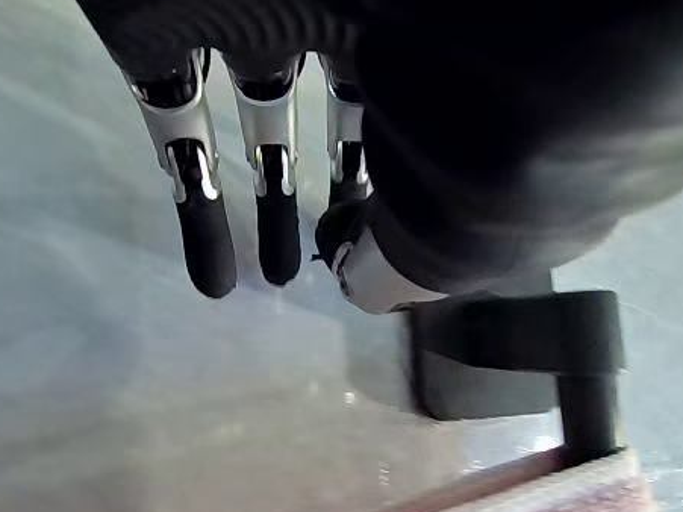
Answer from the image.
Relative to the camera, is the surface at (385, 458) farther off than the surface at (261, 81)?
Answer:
Yes.
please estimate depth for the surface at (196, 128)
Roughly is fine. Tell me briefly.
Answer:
12cm from the camera.
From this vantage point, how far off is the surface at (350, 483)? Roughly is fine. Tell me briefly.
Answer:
Its depth is about 19cm.
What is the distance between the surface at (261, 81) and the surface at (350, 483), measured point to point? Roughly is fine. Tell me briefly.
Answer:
It's about 16cm.
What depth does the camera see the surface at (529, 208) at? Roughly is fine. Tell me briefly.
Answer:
Approximately 7cm.
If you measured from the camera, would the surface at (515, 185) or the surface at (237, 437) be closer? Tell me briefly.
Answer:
The surface at (515, 185), by the look of it.
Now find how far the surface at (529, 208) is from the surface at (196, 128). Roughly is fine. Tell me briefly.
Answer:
Looks like 9cm.
